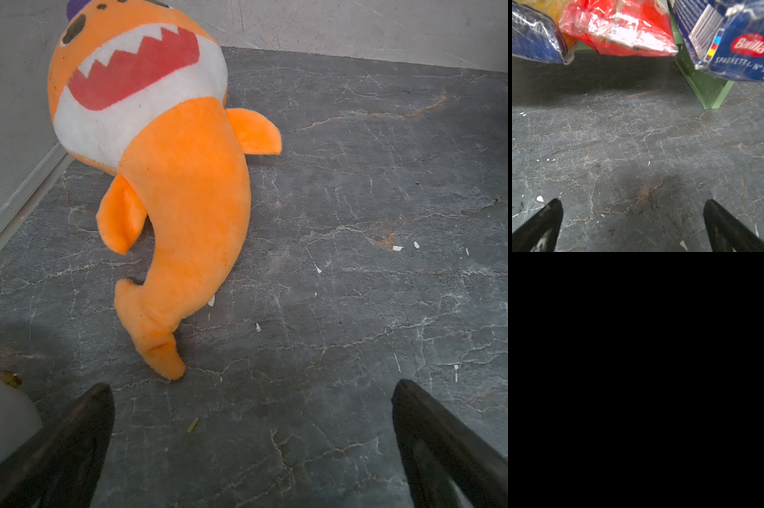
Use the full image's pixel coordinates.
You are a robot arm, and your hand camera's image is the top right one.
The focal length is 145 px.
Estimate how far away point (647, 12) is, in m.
0.104
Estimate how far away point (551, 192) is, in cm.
17.2
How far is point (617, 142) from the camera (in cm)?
21.7
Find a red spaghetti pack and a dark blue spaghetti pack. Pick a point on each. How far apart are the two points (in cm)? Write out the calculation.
Red spaghetti pack: pixel (615, 26), depth ≈ 10.0 cm
Dark blue spaghetti pack: pixel (754, 46), depth ≈ 8.2 cm
Offset in the image plane ≈ 8.4 cm
Depth offset = 10.0 - 8.2 = 1.8 cm
Total distance = sqrt(offset in the image plane^2 + depth offset^2) = sqrt(8.4^2 + 1.8^2) = 8.6 cm
